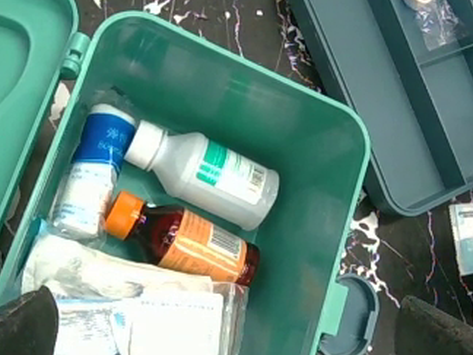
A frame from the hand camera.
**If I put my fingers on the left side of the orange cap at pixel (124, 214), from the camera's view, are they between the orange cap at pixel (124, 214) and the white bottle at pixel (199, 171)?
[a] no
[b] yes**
a

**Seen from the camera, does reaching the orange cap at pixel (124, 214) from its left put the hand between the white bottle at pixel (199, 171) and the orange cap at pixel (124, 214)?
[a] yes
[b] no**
b

